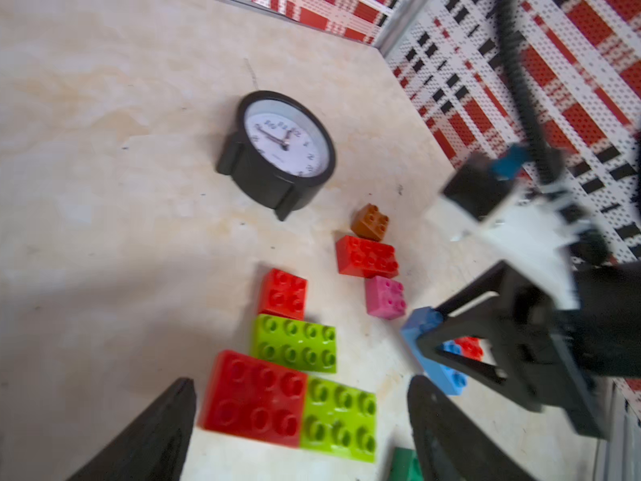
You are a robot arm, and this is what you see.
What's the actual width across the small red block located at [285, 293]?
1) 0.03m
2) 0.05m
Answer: 1
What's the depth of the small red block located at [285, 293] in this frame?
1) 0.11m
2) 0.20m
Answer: 2
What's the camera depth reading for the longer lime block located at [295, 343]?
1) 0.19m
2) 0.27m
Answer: 1
